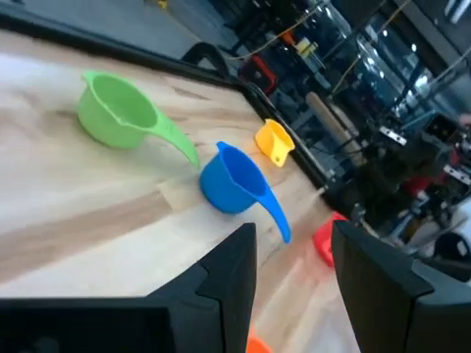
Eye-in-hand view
[request] Should the operator aim the camera further right or left to push the green measuring cup at (105, 108) out of the frame sooner?
[reply] right
[request] When the gripper slides sideways to push the green measuring cup at (105, 108), which side of the gripper trails, left or right, from the camera's view?
[reply] right
[request] Once the picture is rotated 180 degrees, which would have the smaller top-origin y pixel value, the green measuring cup at (105, 108) or the blue cup at (234, 184)?
[reply] the blue cup
[request] Would you disagree or agree with calling it a mistake to say the blue cup at (234, 184) is left of the gripper from the camera's view?
[reply] disagree
